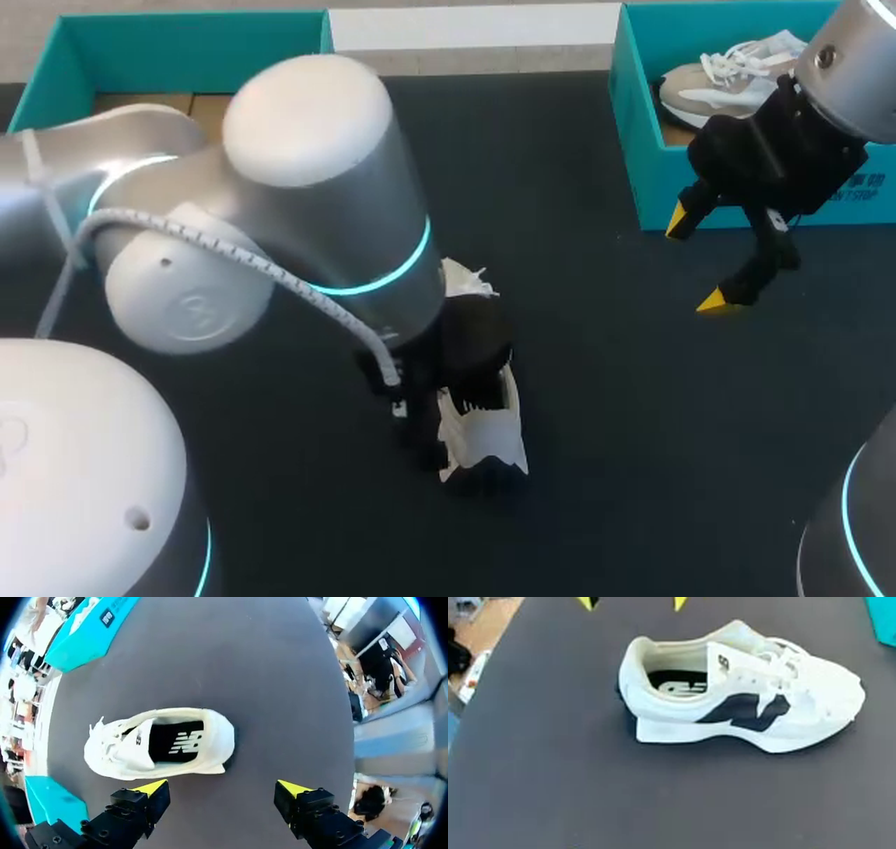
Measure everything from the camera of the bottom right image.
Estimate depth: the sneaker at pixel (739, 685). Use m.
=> 0.293 metres
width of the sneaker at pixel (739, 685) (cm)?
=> 12.7 centimetres
